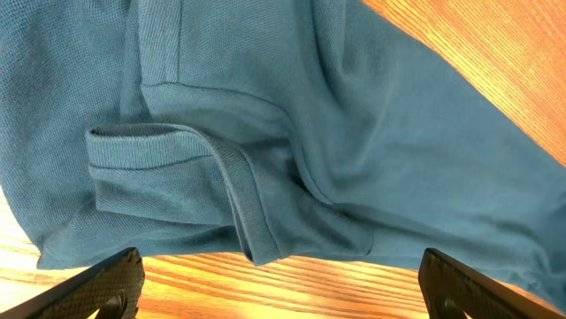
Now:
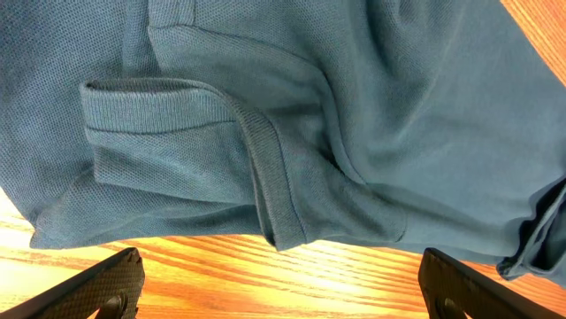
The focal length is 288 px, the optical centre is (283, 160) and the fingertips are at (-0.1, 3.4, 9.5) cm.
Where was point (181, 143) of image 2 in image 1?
[168, 176]
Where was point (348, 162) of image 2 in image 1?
[314, 186]
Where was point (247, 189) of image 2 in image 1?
[226, 212]
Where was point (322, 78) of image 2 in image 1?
[286, 117]
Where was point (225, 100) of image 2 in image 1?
[204, 140]
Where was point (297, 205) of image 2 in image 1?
[271, 224]
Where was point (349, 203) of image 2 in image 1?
[319, 221]
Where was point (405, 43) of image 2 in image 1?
[350, 89]
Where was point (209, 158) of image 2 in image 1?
[192, 187]
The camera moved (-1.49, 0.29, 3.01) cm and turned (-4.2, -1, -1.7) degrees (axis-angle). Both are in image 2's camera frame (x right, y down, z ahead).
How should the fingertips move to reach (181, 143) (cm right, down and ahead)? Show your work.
Match in image 1: (168, 176)
Lens distortion: small
Without the rotation = (168, 176) rotated by (4.2, 1, 1.7) degrees = (174, 152)
Parallax in y = 152 - 143 = 9 px, too small to triangulate
Depth by eye ≈ 14.9 cm
Right of the camera = (x - centre x) × depth / focal length = (181 - 283) × 14.9 / 288 = -5.3 cm
Down from the camera = (y - centre y) × depth / focal length = (143 - 160) × 14.9 / 288 = -0.9 cm
Offset = (right, down, depth) - fingertips = (-5.3, -0.9, 14.9) - (-0.1, 3.4, 9.5) = (-5.2, -4.3, 5.4) cm
Between the fingers? no
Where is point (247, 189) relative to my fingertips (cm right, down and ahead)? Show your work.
Match in image 1: (226, 212)
Lens distortion: small
Without the rotation = (226, 212) rotated by (4.2, 1, 1.7) degrees = (231, 189)
Parallax in x = 231 - 247 = -16 px
Pixels from centre = 231 - 283 = -52 px
Depth = (focal length × move right - pixels from centre × move ahead) / parallax = (288 × (-1.49) - (-52) × 3.01) / (-16) = (-429.12 - (-156.52)) / (-16) = -272.6 / (-16) = 17.0 cm
Right of the camera = (x - centre x) × depth / focal length = (247 - 283) × 17.0 / 288 = -2.1 cm
Down from the camera = (y - centre y) × depth / focal length = (189 - 160) × 17.0 / 288 = 1.7 cm
Offset = (right, down, depth) - fingertips = (-2.1, 1.7, 17.0) - (-0.1, 3.4, 9.5) = (-2.0, -1.7, 7.5) cm
Between the fingers? no
